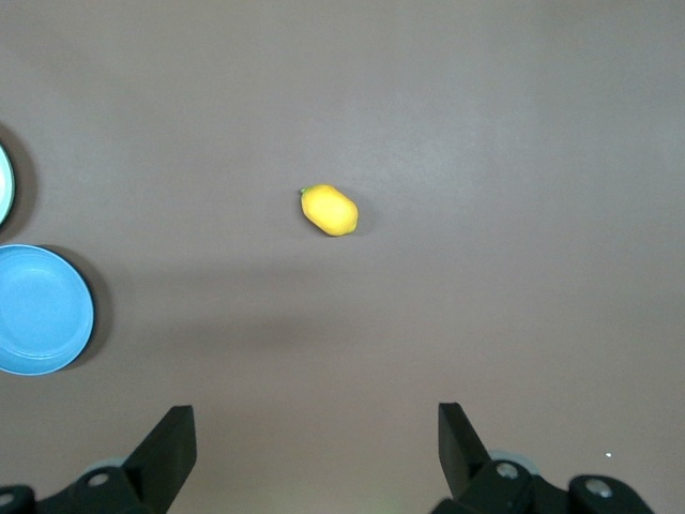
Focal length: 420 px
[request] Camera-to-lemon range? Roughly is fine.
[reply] 57 cm
